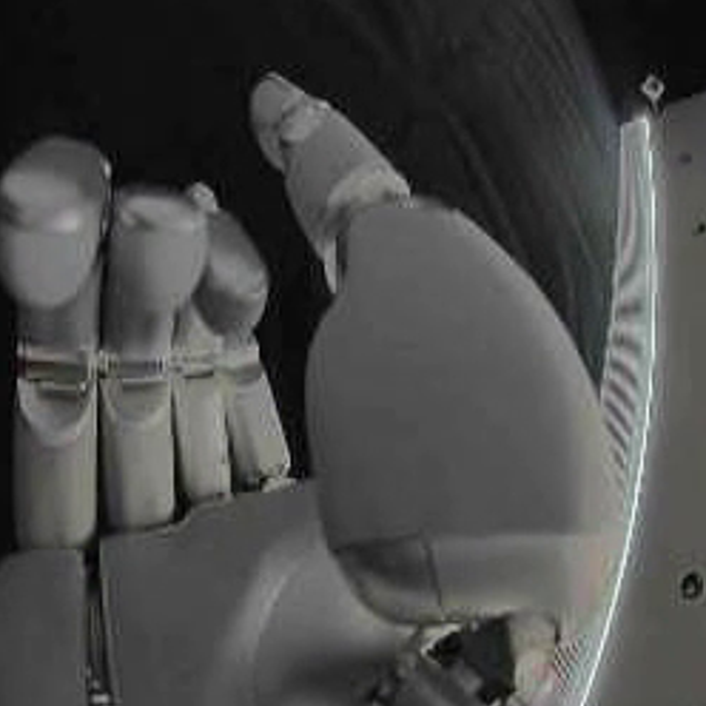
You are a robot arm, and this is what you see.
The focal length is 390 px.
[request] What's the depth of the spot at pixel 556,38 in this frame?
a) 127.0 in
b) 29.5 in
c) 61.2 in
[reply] c)
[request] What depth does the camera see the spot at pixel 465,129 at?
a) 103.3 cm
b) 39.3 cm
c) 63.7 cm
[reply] a)
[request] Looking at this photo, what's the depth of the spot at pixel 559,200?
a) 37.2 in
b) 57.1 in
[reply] b)
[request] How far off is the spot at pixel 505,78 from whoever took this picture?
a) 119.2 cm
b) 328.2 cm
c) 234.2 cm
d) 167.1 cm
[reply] a)
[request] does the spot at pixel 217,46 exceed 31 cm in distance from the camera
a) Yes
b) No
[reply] a)
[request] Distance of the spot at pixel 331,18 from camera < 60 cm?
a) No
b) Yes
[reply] a)
